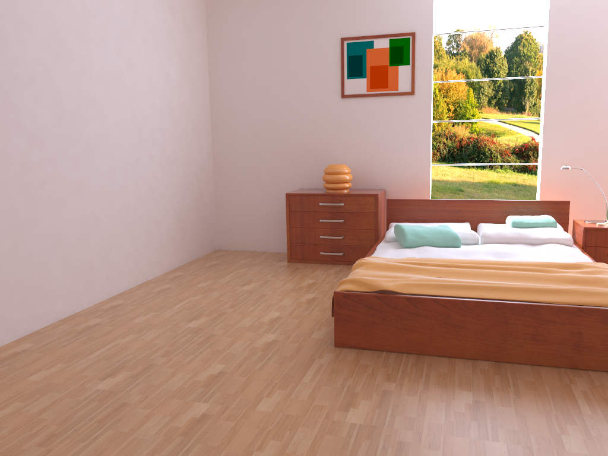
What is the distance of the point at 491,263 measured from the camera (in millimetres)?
3028

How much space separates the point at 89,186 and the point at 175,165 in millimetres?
1109

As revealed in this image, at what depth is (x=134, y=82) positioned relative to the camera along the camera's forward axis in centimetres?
392

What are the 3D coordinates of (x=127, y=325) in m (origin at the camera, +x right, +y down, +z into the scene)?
(-1.05, 0.58, 3.13)

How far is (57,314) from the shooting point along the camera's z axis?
3232 millimetres

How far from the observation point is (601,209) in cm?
428

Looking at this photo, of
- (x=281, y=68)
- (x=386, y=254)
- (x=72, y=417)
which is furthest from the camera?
(x=281, y=68)

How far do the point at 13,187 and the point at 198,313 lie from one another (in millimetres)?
1274

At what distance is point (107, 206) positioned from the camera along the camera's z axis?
3.66m

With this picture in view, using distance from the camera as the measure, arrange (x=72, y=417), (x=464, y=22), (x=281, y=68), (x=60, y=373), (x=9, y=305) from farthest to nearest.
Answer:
(x=464, y=22) > (x=281, y=68) > (x=9, y=305) > (x=60, y=373) > (x=72, y=417)

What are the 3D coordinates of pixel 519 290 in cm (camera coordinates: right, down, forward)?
(104, 30, 255)

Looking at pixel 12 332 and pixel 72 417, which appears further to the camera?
pixel 12 332

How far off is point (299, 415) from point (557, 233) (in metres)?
2.52

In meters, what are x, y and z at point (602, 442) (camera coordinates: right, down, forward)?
(1.04, 0.75, 1.83)

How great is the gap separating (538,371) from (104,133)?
302 centimetres

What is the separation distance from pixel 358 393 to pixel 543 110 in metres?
3.17

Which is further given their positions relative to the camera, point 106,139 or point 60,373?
point 106,139

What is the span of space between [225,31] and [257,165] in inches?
50.6

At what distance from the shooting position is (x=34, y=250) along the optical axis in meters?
3.04

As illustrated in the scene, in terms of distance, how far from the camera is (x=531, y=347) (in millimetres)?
2452

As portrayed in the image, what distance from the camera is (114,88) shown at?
3.69m

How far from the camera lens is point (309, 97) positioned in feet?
15.8

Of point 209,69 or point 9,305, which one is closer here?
point 9,305
